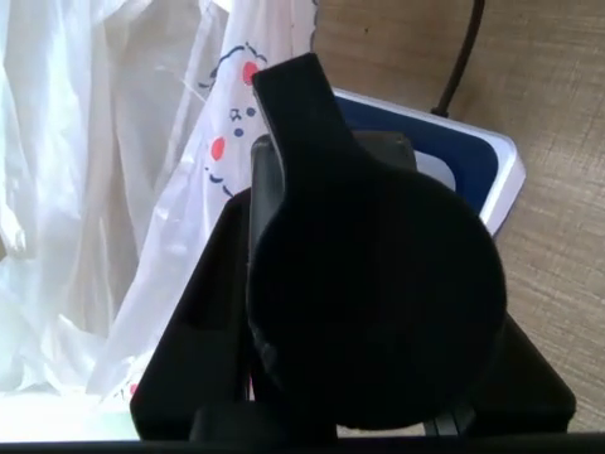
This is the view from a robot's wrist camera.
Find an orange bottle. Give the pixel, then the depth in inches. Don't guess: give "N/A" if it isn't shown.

N/A

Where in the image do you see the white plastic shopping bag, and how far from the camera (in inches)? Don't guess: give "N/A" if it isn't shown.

(71,188), 11.9 inches

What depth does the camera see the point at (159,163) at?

11.8 inches

